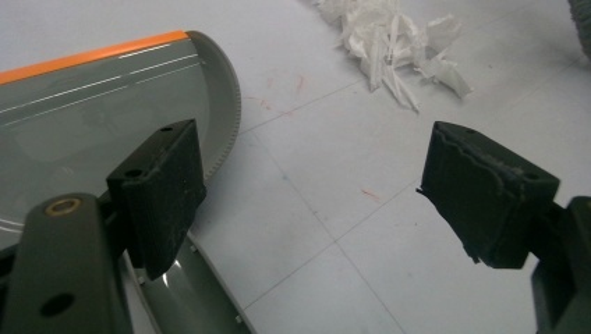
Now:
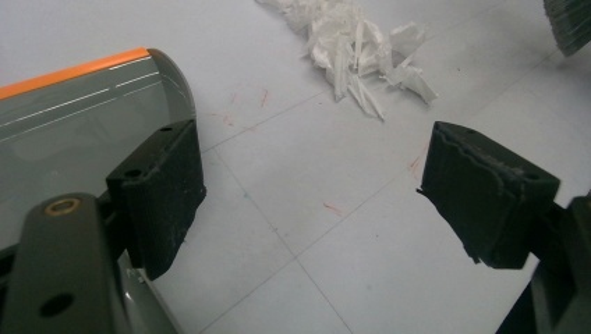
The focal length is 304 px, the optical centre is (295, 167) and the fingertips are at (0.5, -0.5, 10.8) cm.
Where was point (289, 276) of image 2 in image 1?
[329, 259]
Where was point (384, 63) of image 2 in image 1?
[418, 55]
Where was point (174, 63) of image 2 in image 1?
[218, 45]
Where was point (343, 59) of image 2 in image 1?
[379, 49]
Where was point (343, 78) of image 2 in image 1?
[379, 68]
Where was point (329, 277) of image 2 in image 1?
[369, 262]
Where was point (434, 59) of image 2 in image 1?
[468, 54]
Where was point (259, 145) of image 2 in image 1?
[297, 129]
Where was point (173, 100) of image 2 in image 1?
[213, 83]
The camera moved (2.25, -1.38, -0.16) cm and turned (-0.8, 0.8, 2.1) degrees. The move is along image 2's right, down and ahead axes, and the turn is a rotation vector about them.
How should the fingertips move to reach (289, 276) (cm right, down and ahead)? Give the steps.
In image 1: (329, 259)
Lens distortion: small
Corrected for the turn = (329, 259) rotated by (0.8, -0.8, -2.1) degrees = (328, 253)
Parallax in x = 328 − 289 = 39 px
Pixels from centre = 328 − 295 = 33 px
Depth = (focal length × move right − pixels from centre × move ahead) ÷ parallax = (304 × 2.25 − 33 × (-0.16)) ÷ 39 = (684 − (-5.28)) ÷ 39 = 689.28 ÷ 39 = 17.7 cm
Right of the camera = (x − centre x) × depth ÷ focal length = (289 − 295) × 17.7 ÷ 304 = -0.3 cm
Down from the camera = (y − centre y) × depth ÷ focal length = (276 − 167) × 17.7 ÷ 304 = 6.3 cm
From the fingertips = (right, down, depth) − fingertips = (-0.3, 6.3, 17.7) − (0.5, -0.5, 10.8) = (-0.8, 6.8, 6.9) cm
Is that point where the fingertips would close? no
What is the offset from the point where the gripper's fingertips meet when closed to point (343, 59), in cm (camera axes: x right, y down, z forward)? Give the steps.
In image 1: (379, 49)
Lens distortion: small
Corrected for the turn = (379, 49) rotated by (0.8, -0.8, -2.1) degrees = (370, 42)
Parallax in x = 370 − 343 = 27 px
Pixels from centre = 370 − 295 = 75 px
Depth = (focal length × move right − pixels from centre × move ahead) ÷ parallax = (304 × 2.25 − 75 × (-0.16)) ÷ 27 = (684 − (-12)) ÷ 27 = 696 ÷ 27 = 25.8 cm
Right of the camera = (x − centre x) × depth ÷ focal length = (343 − 295) × 25.8 ÷ 304 = 4.1 cm
Down from the camera = (y − centre y) × depth ÷ focal length = (59 − 167) × 25.8 ÷ 304 = -9.2 cm
From the fingertips = (right, down, depth) − fingertips = (4.1, -9.2, 25.8) − (0.5, -0.5, 10.8) = (3.6, -8.7, 15.0) cm
Is that point where the fingertips would close? no
